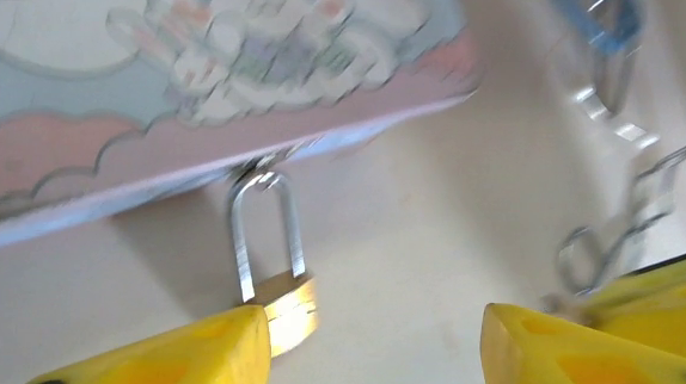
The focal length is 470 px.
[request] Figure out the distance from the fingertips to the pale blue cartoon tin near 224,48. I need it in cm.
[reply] 7.8cm.
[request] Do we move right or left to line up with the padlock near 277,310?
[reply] Left.
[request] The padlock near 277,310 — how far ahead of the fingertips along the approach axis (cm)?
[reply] 5.6cm.
